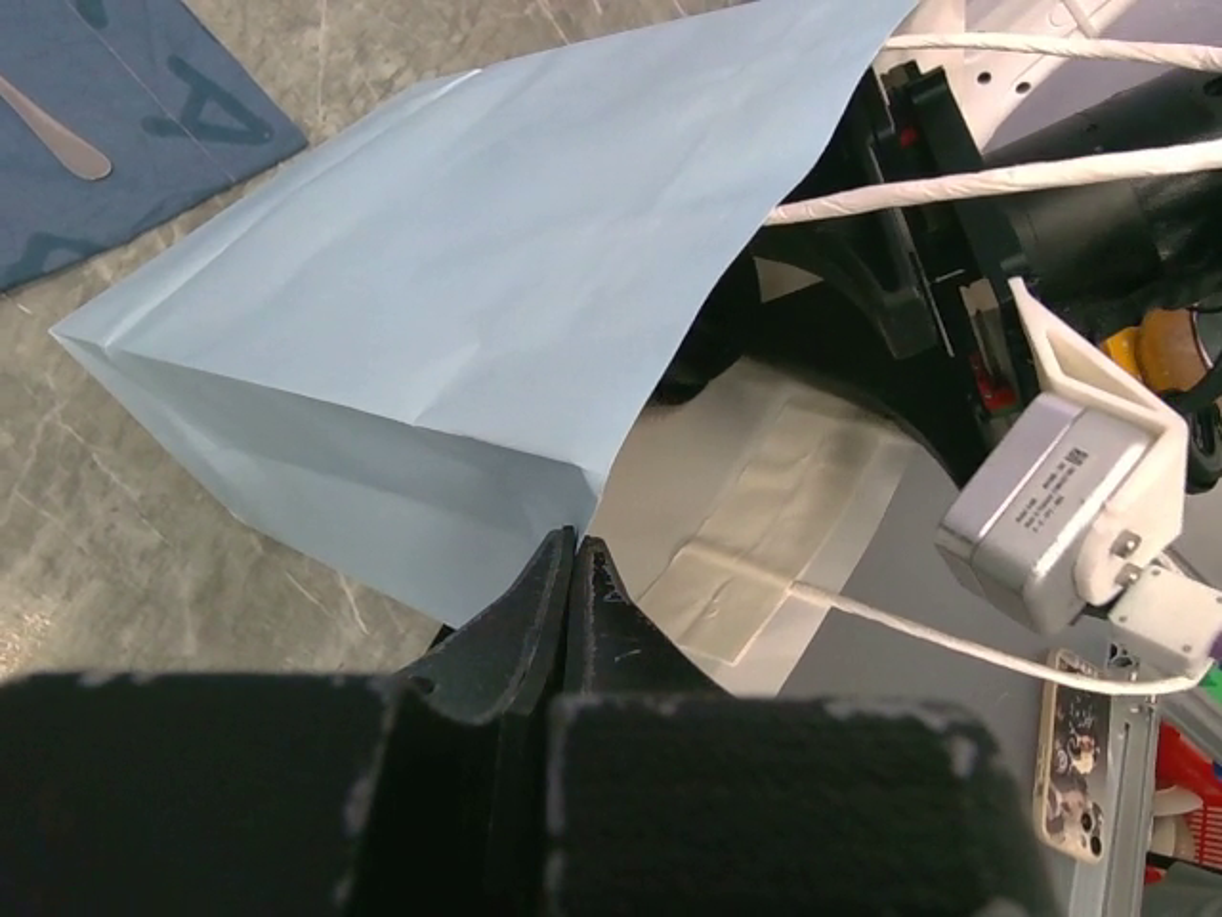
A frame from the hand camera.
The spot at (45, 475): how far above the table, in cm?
Approximately 0.0 cm.
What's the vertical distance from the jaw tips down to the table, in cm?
Approximately 25.2 cm.
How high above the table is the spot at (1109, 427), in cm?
Approximately 30.8 cm.
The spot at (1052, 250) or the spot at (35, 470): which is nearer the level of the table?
The spot at (35, 470).
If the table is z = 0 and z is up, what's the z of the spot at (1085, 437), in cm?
Approximately 30.4 cm.
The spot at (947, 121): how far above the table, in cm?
Approximately 28.0 cm.
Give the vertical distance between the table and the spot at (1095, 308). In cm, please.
Approximately 29.0 cm.
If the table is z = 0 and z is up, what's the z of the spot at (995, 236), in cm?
Approximately 29.0 cm.
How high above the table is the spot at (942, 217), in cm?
Approximately 27.5 cm.
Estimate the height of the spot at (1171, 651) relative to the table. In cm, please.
Approximately 29.5 cm.
